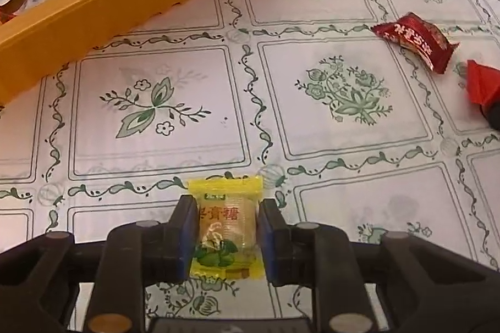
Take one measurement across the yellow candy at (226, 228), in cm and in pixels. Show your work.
True size ≈ 3.9 cm
Edge pixels: (225, 177), (228, 278)
Size in pixels = √((228 - 225)² + (278 - 177)²) = 101 px
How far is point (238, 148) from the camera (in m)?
0.191
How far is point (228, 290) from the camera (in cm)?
15.4
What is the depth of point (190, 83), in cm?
21.1
